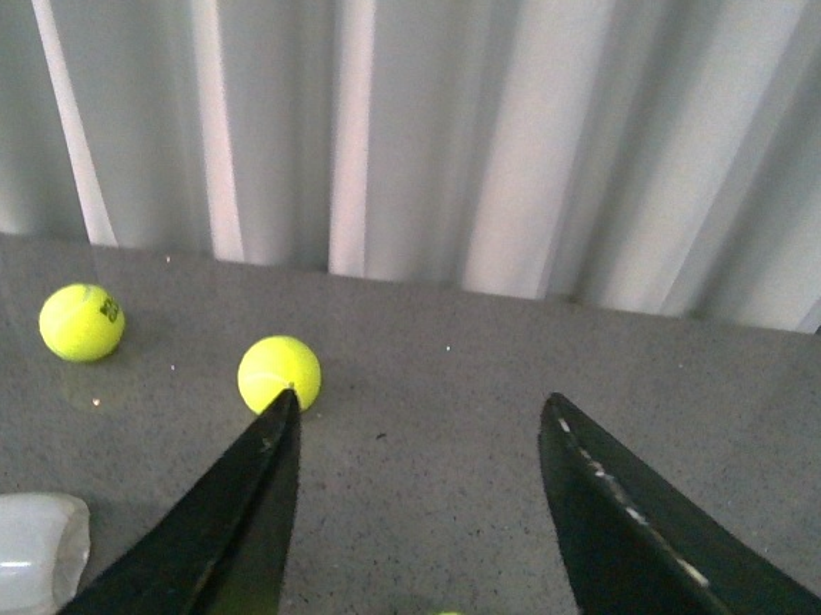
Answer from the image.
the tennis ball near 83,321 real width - 70 mm.
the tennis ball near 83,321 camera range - 495 mm.
